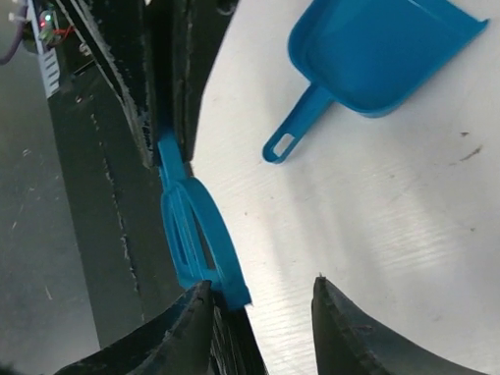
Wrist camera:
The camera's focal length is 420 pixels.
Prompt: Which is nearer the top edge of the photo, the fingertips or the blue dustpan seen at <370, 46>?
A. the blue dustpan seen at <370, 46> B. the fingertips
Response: A

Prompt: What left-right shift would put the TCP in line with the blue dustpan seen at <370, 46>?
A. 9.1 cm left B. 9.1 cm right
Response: B

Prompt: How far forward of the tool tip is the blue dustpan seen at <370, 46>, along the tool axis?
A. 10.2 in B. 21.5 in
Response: A

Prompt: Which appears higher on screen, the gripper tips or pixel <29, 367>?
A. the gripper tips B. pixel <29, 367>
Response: A

